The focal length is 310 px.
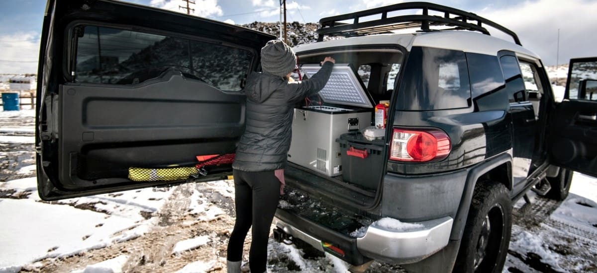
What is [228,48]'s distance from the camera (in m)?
2.77

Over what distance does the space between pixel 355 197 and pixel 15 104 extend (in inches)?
865

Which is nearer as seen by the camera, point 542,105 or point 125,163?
point 125,163

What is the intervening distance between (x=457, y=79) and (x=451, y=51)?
0.67ft

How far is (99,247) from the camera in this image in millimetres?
3107

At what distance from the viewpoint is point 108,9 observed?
2.07 m

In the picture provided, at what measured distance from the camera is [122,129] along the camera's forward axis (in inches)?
88.8

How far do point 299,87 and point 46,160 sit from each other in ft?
5.82

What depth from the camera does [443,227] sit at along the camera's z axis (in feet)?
6.49

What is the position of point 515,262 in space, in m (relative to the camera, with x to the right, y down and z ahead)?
(2.07, 1.20, 3.00)

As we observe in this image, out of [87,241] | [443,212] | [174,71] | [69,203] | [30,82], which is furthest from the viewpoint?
[30,82]

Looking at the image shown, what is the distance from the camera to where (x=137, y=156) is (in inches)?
93.9

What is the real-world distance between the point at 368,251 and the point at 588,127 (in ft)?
10.3

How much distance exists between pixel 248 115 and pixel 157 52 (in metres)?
0.84

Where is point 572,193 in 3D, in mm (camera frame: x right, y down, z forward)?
(4250, 892, 4867)

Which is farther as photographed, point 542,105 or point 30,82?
point 30,82

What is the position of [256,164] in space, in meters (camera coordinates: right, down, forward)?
(-0.30, 0.20, 2.28)

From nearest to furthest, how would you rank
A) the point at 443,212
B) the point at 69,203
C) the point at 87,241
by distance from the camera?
the point at 443,212 < the point at 87,241 < the point at 69,203

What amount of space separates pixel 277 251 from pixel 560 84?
2451cm

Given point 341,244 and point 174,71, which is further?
point 174,71

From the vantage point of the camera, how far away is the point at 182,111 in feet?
8.15

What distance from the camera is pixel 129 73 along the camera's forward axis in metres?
2.30

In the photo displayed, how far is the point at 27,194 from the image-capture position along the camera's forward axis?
454 centimetres
